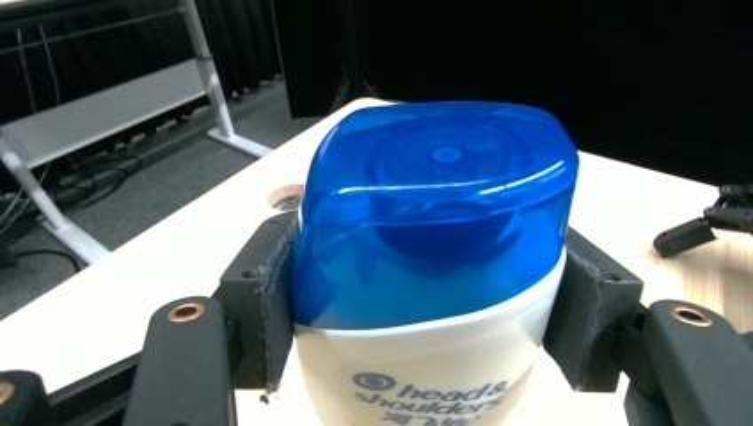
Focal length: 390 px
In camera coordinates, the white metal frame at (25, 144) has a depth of 120.4 cm.
